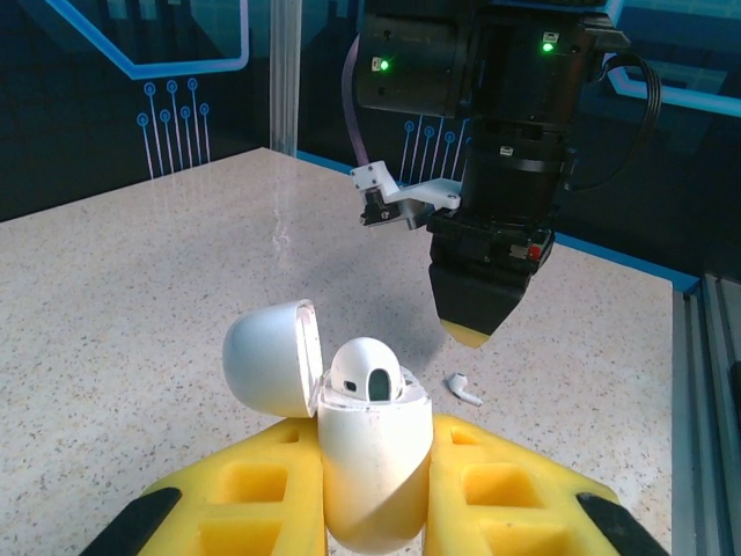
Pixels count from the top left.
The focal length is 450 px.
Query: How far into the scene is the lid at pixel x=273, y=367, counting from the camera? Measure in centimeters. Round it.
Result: 8 cm.
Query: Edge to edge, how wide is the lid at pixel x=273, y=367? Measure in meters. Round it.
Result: 0.02 m.
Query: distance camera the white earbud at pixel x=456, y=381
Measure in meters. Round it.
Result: 0.38 m.
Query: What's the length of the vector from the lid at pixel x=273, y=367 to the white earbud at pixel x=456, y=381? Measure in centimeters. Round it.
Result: 32 cm.
